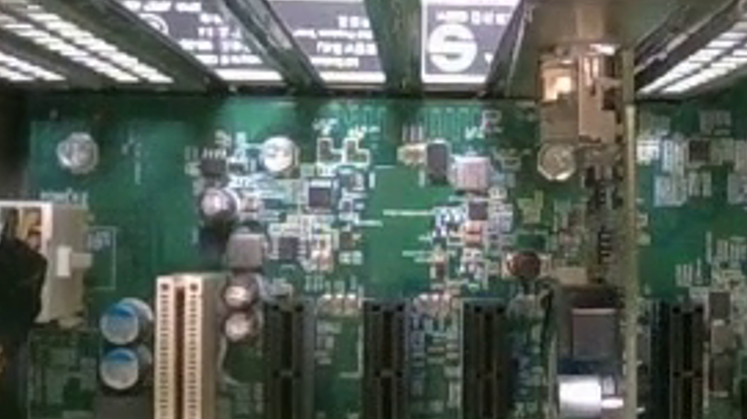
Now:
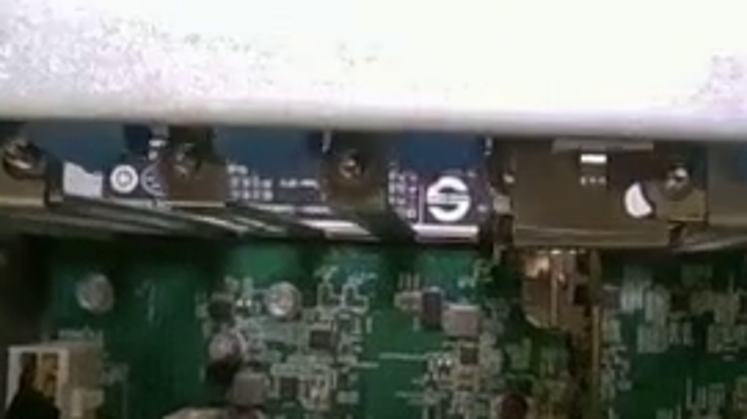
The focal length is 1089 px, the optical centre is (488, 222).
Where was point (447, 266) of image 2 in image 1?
[453, 117]
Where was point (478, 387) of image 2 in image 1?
[488, 244]
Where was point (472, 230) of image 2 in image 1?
[479, 80]
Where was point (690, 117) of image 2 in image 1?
out of view
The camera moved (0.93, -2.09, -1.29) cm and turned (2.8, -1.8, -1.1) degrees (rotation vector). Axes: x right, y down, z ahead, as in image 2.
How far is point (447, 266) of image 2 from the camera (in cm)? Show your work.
Same point in image 1: (453, 117)
Lens distortion: small
Corrected for the turn = (453, 117) rotated by (-2.8, 1.8, 1.1) degrees = (489, 170)
Parallax in y = 170 - 266 = -96 px
Pixels from centre = 170 - 222 = -52 px
Depth = (focal length · move down - pixels from centre · move ahead) / parallax = (1089 · (-2.09) - (-52) · (-1.29)) / (-96) = (-2276.01 - 67.08) / (-96) = -2343.09 / (-96) = 24.4 cm
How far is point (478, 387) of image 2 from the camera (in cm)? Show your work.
Same point in image 1: (488, 244)
Lens distortion: small
Corrected for the turn = (488, 244) rotated by (-2.8, 1.8, 1.1) degrees = (521, 298)
Parallax in y = 298 - 387 = -89 px
Pixels from centre = 298 - 222 = 76 px
Depth = (focal length · move down - pixels from centre · move ahead) / parallax = (1089 · (-2.09) - 76 · (-1.29)) / (-89) = (-2276.01 - (-98.04)) / (-89) = -2177.97 / (-89) = 24.5 cm
